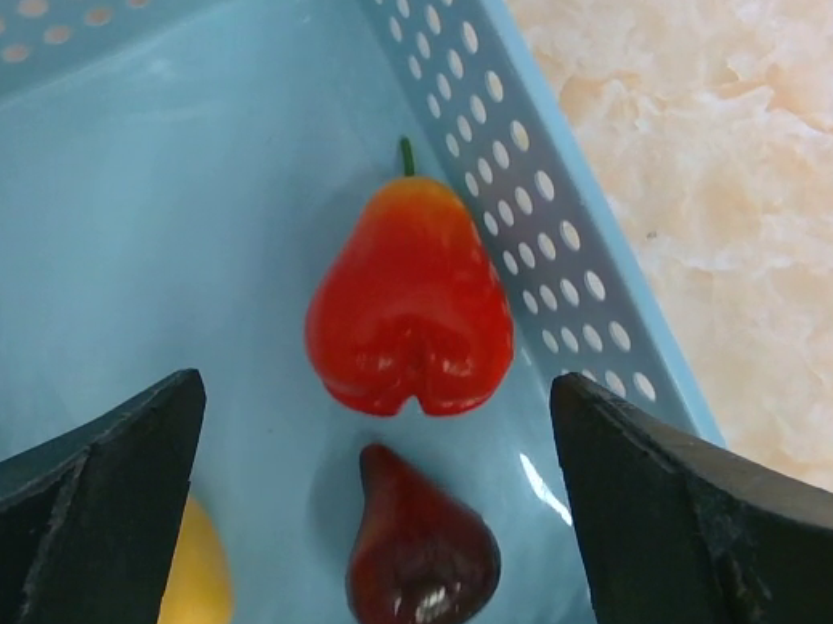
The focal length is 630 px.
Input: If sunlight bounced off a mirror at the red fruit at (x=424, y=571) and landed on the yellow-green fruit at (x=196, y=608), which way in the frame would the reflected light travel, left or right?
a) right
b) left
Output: b
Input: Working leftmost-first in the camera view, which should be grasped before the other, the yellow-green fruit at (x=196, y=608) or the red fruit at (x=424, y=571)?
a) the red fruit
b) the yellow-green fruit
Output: b
